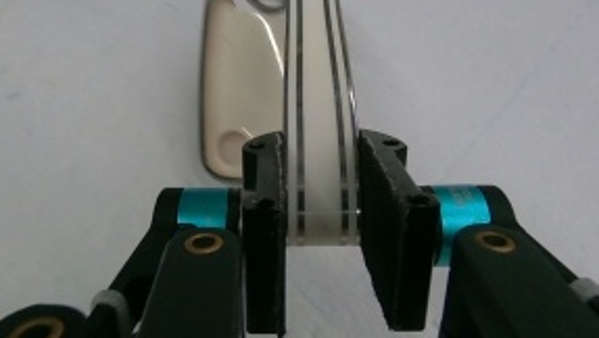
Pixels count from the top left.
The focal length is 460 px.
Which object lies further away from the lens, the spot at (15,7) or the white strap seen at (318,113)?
the spot at (15,7)
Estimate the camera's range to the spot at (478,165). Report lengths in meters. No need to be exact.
0.17 meters
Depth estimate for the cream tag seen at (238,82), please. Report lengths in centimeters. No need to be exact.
18 centimeters
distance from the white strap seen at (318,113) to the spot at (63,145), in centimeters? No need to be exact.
12 centimeters
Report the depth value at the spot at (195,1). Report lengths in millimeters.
199 millimeters
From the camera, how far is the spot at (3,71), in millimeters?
181 millimeters
